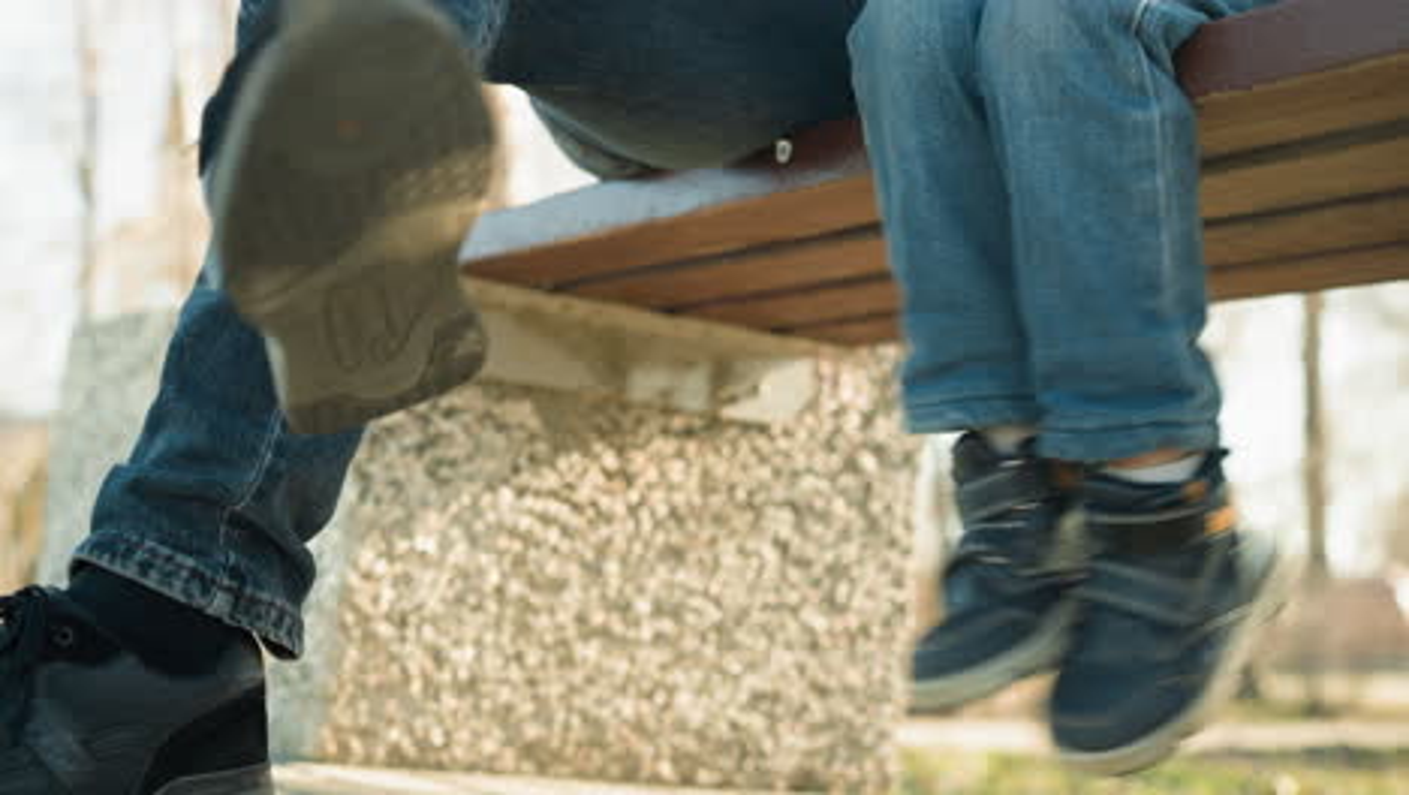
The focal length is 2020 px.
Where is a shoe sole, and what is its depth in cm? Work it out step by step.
Location: (1211, 691)
Edges: (1112, 775), (1299, 564)
Span in the image = √((1299 - 1112)² + (775 - 564)²) = 282 px
True span ≈ 15.8 cm
Distance from the camera = focal length · true span / span in the image = 2020 · 15.8 / 282 = 113.2 cm
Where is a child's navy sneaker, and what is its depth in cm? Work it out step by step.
Location: (1160, 618)
Edges: (1103, 772), (1220, 456)
Span in the image = √((1220 - 1103)² + (772 - 456)²) = 337 px
True span ≈ 18.8 cm
Distance from the camera = focal length · true span / span in the image = 2020 · 18.8 / 337 = 112.7 cm
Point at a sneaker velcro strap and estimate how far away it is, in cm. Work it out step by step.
Location: (1139, 591)
Edges: (1088, 576), (1193, 615)
Span in the image = √((1193 - 1088)² + (615 - 576)²) = 112 px
True span ≈ 6.3 cm
Distance from the camera = focal length · true span / span in the image = 2020 · 6.3 / 112 = 113.6 cm
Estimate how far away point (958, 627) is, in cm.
118.0
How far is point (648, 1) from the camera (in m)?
1.484
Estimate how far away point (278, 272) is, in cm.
100.8
